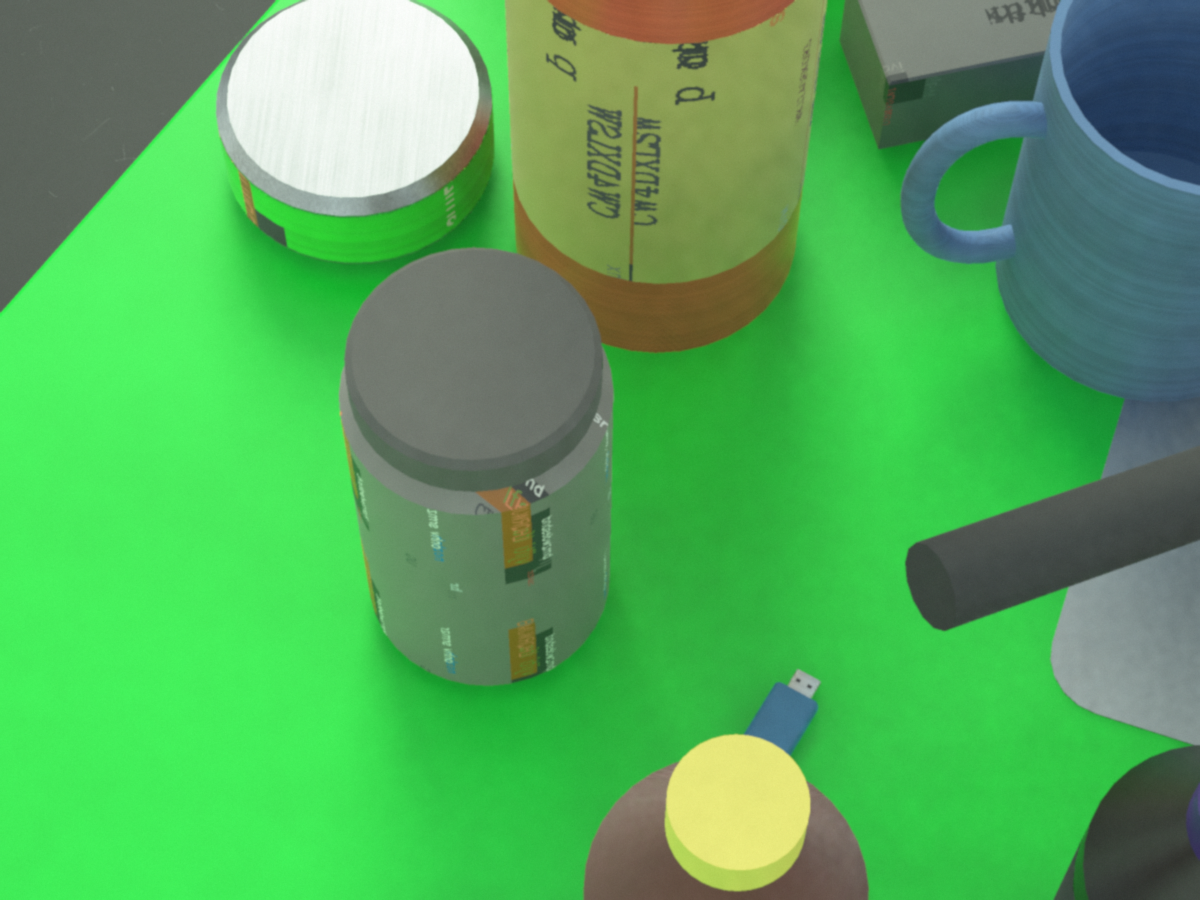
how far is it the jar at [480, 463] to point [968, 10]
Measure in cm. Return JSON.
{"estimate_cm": 27.4}
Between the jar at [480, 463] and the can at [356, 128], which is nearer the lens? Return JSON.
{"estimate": "jar"}
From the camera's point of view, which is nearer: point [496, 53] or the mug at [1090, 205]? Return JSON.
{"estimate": "mug at [1090, 205]"}
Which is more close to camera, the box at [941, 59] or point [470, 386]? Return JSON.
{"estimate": "point [470, 386]"}
